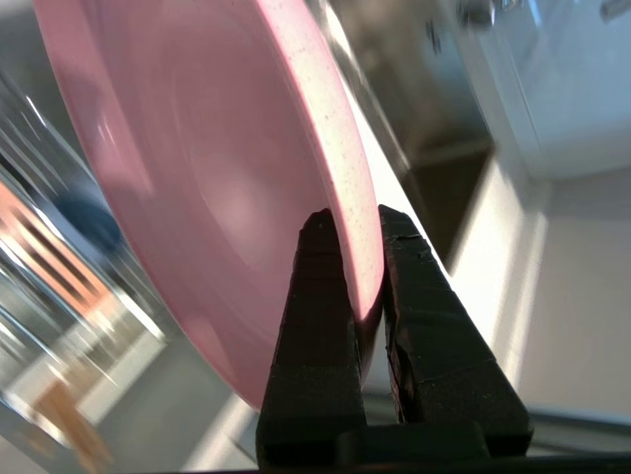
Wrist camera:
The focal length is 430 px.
Which sits further from the lens, the point at (x=551, y=345) or the point at (x=457, y=87)?
A: the point at (x=457, y=87)
B: the point at (x=551, y=345)
A
Please report the distance between the lens and the point at (x=434, y=137).
A: 36.7 in
B: 21.4 in
C: 12.5 in
D: 62.9 in
A
camera to the point at (x=267, y=272) distance pls
A: 7.0 in
B: 4.8 in
A
Can you tell how far the point at (x=153, y=30) is from the camera?
A: 10.0 in
B: 16.1 in
C: 6.2 in
C
Range to the point at (x=152, y=30)?
A: 6.3 in
B: 10.0 in
A
In this picture, how far from the camera is the point at (x=256, y=272)?
A: 1.9 in
B: 7.2 in
C: 3.7 in
B
